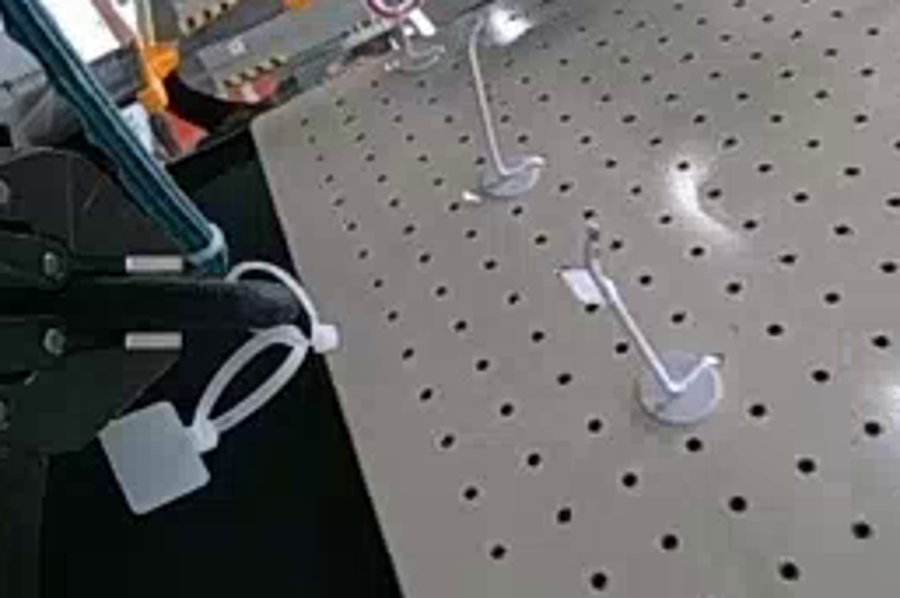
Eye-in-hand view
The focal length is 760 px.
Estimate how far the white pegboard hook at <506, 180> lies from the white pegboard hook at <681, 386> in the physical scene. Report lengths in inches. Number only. 7.0
